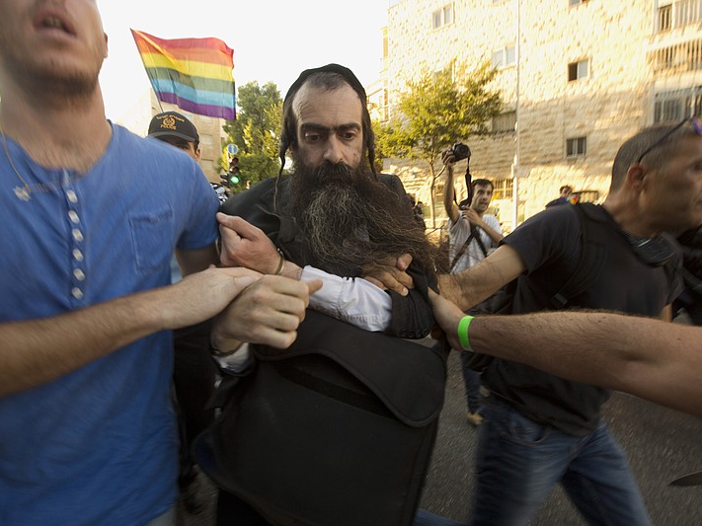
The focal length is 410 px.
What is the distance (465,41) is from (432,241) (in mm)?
24363

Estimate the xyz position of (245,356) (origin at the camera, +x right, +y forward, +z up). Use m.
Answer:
(-0.29, 1.13, -0.26)

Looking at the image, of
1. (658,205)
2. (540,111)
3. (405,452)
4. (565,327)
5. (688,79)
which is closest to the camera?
(405,452)

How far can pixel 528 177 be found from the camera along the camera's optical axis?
2060 centimetres

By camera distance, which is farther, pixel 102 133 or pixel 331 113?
pixel 331 113

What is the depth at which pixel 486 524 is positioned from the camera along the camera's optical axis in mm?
1617

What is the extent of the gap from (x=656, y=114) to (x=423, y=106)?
32.0 feet

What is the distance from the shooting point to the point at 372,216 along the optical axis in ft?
4.79

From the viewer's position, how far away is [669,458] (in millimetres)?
2960

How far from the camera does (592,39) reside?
1835cm

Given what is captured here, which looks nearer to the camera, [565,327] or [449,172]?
[565,327]

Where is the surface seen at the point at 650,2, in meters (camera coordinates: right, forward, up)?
(12.37, 17.21, 10.78)

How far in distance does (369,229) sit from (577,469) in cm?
134

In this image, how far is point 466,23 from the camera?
22054mm

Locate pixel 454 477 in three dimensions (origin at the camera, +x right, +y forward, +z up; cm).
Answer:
(71, 284, -147)

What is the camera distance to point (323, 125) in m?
1.62

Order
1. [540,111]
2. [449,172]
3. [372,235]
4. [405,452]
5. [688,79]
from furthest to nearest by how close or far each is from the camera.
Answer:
[540,111] > [688,79] > [449,172] > [372,235] > [405,452]

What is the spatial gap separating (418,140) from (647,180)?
19601 mm

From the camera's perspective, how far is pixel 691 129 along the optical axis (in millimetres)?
1690

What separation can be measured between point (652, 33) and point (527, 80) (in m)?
4.93

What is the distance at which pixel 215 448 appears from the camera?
1.06m

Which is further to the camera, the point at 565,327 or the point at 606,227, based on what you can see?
the point at 606,227

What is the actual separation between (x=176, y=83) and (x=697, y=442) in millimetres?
7230
